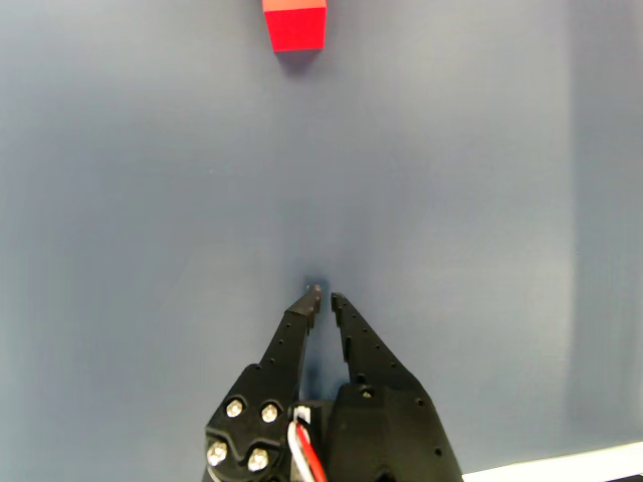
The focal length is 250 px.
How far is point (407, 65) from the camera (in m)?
0.14
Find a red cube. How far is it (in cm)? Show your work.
Position in the image: (295, 22)
Endpoints: (267, 26), (325, 26)
Size in pixels = 325 - 267 = 58 px
Real size: about 2.8 cm
Distance from the camera = focal length * real size / size in pixels = 250 * 2.8 / 58 = 12.1 cm
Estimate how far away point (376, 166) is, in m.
0.14
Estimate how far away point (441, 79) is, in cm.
14.0
